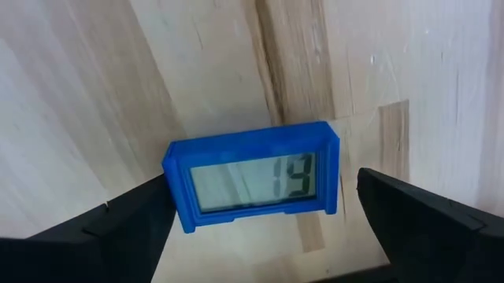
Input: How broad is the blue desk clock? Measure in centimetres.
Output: around 3.6 centimetres
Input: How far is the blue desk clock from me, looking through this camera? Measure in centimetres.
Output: around 10.4 centimetres
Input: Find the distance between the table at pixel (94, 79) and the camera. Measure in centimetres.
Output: around 9.5 centimetres
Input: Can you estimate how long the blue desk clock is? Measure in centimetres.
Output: around 6.3 centimetres
